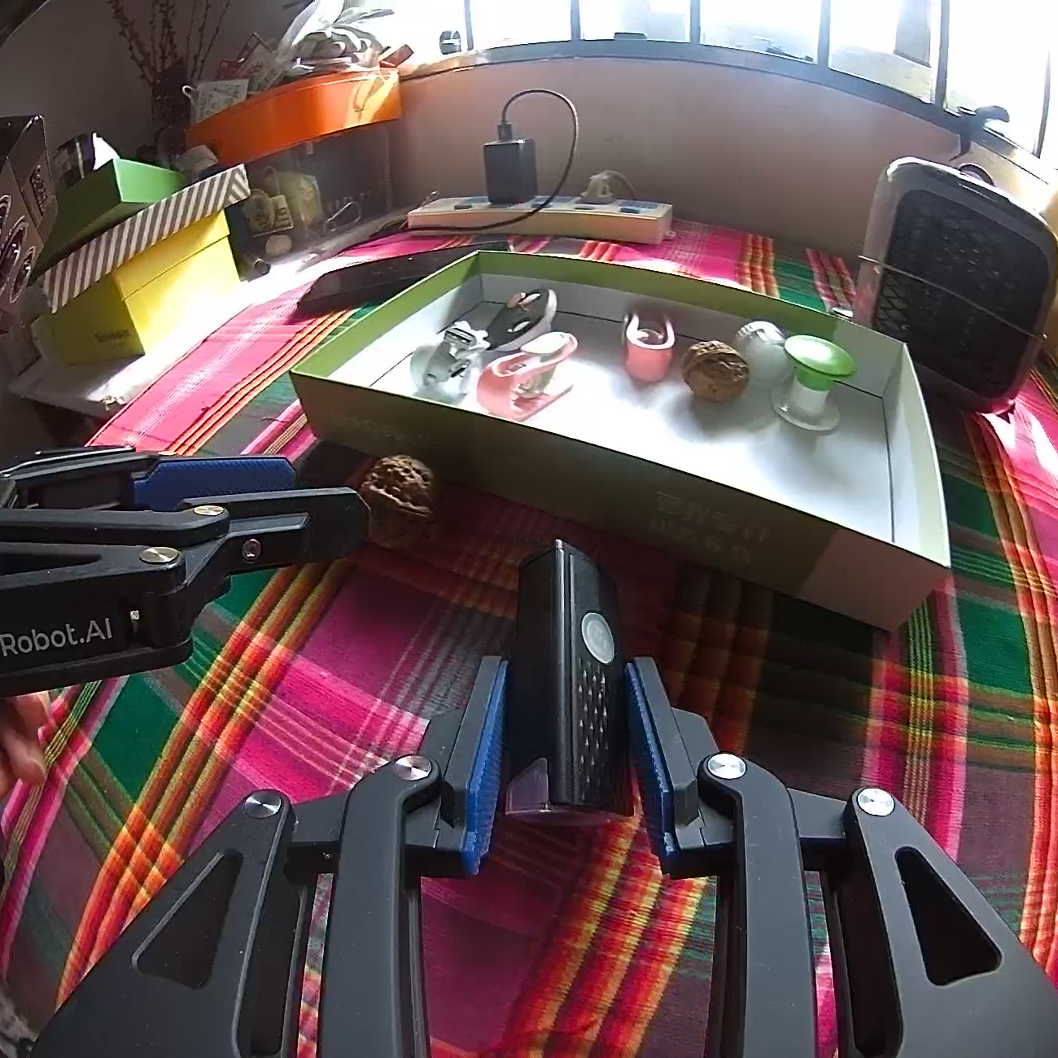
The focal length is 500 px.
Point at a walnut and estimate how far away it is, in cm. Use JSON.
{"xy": [400, 490], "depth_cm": 14.3}
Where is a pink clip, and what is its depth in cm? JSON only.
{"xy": [513, 383], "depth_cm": 18.4}
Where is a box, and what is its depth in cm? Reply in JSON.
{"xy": [667, 494], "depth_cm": 13.5}
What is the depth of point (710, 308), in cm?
22.4
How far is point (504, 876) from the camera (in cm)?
9.8
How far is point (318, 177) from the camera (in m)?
0.411
